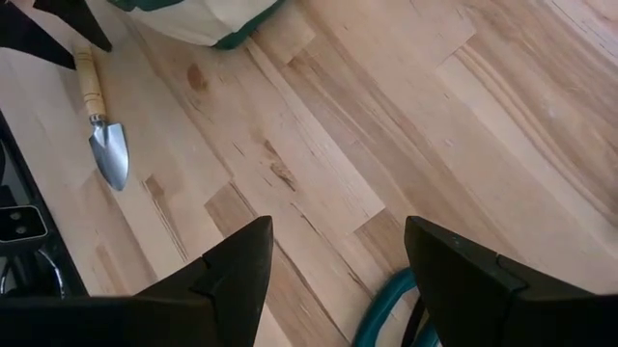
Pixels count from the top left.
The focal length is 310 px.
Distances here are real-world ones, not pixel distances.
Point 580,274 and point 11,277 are 55.8 cm apart.
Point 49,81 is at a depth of 37.7 cm.
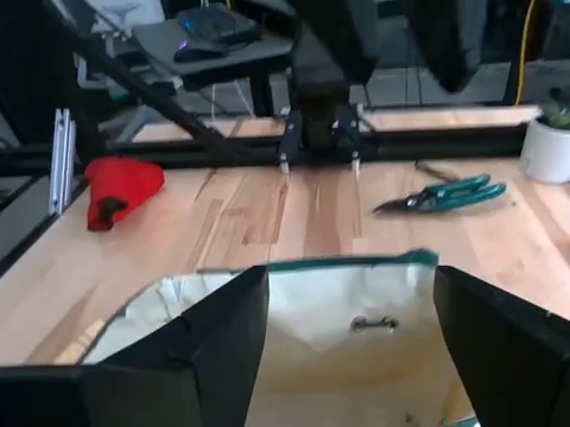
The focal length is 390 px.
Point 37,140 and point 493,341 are 318.7 cm apart.
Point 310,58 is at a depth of 49.3 cm.
